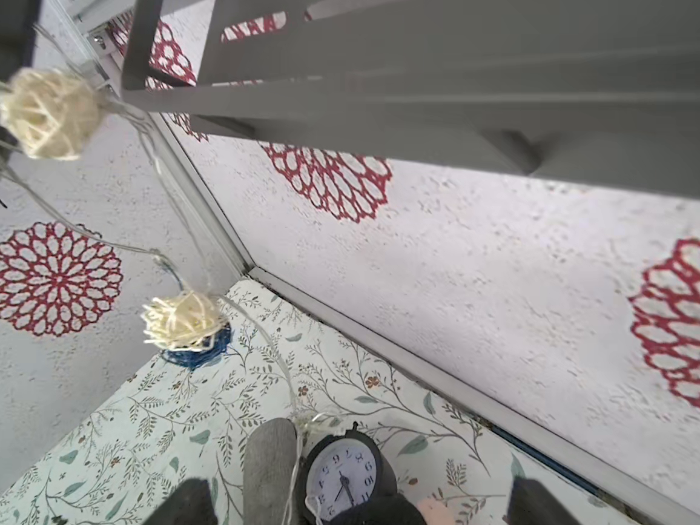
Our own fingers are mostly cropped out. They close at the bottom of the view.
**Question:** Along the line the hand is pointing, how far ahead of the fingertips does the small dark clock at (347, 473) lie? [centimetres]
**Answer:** 20.9 centimetres

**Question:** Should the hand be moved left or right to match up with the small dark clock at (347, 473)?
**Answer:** left

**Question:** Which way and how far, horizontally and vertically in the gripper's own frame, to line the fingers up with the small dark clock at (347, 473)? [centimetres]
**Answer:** left: 1.5 centimetres, down: 25.0 centimetres

